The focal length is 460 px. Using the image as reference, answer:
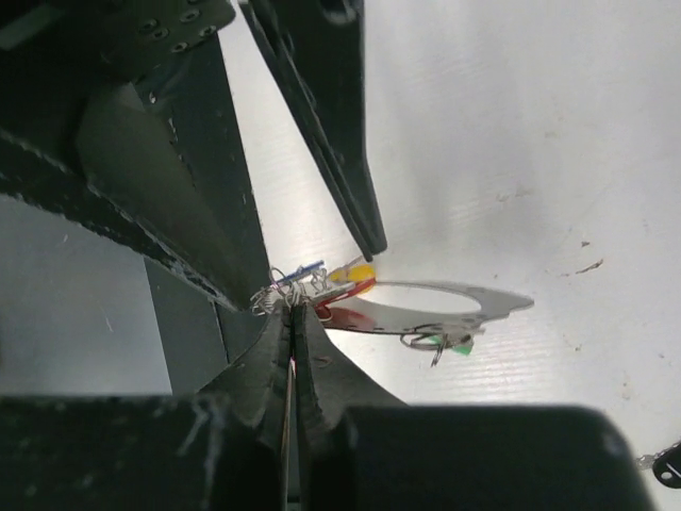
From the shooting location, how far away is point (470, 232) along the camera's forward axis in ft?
1.133

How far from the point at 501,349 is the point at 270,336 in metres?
0.273

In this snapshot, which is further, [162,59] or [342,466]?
[162,59]

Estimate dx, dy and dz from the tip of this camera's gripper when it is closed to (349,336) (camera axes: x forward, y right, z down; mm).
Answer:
(227, 22, 47)

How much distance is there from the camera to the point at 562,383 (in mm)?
334

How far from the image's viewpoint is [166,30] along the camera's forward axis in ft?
0.402

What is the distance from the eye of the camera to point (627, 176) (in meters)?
0.318

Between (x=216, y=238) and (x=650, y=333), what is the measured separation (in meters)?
0.299

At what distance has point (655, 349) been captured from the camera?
32.0cm

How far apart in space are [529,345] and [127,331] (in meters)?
0.359

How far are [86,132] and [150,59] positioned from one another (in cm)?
3.9

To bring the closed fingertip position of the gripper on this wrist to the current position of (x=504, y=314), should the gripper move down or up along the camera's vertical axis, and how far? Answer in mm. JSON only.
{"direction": "down", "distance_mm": 24}

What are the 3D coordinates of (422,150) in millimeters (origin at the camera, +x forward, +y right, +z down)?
(351, 61, -78)

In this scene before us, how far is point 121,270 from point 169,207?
340 millimetres

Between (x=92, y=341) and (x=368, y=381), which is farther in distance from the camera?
(x=92, y=341)

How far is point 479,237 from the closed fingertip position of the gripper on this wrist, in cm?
22.9

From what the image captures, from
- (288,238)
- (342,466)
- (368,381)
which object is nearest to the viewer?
(342,466)

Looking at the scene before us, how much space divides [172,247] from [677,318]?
1.074ft

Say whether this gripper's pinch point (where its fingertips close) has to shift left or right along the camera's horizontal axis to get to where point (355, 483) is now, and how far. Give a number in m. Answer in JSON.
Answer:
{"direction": "right", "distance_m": 0.016}

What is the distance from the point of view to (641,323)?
0.321 metres

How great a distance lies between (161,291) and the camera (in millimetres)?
423

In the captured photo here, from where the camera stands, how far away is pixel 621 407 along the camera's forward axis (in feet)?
1.071

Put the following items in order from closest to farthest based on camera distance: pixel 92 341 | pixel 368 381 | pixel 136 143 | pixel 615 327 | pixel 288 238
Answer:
pixel 368 381, pixel 136 143, pixel 615 327, pixel 288 238, pixel 92 341

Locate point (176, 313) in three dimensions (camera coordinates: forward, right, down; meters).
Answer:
(0.419, -0.155, 0.055)

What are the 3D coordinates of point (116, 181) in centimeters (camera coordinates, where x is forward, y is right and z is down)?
(11.4, -5.8, -1.9)

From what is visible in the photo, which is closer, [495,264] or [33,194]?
[33,194]

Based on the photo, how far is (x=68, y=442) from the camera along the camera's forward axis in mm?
29
